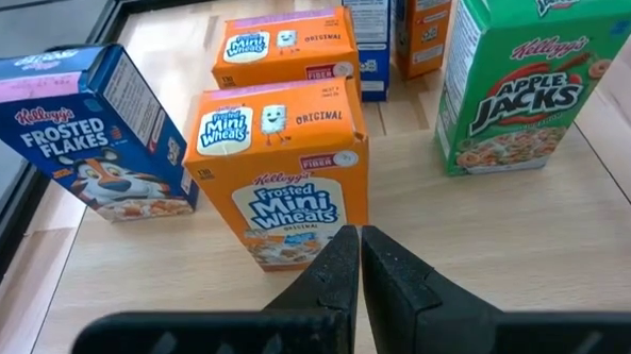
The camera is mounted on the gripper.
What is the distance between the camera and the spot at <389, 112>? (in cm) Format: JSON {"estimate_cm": 36.2}
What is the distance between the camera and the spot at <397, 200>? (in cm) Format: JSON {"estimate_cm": 25.1}
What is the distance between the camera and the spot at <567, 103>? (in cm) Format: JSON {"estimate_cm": 19.5}
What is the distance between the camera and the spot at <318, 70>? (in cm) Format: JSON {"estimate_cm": 16.9}
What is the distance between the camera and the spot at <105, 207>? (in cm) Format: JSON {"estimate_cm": 25.7}
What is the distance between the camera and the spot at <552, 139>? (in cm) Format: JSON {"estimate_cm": 22.0}
